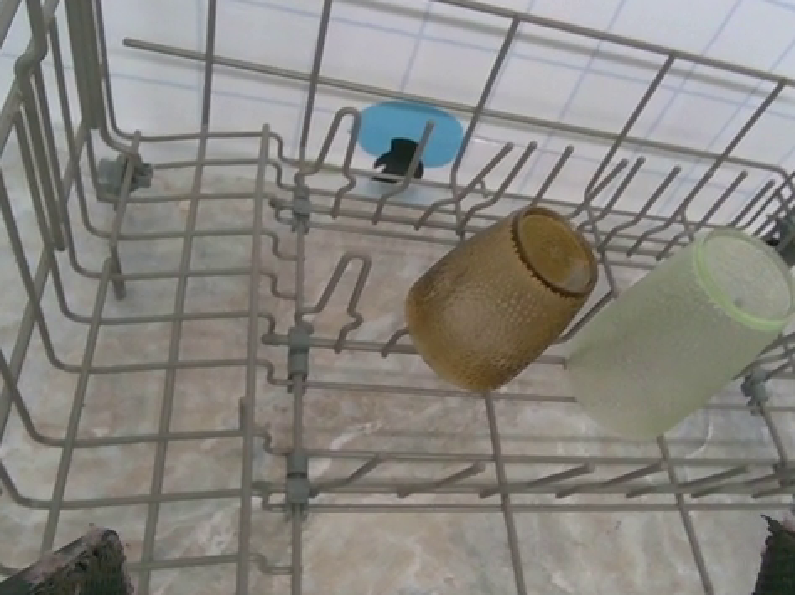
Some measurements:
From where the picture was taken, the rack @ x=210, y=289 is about 40.7 cm away.
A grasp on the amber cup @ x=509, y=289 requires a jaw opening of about 6.5 cm.
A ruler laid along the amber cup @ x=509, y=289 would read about 9.5 cm.
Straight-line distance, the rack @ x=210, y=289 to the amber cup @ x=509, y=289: 20.6 cm.
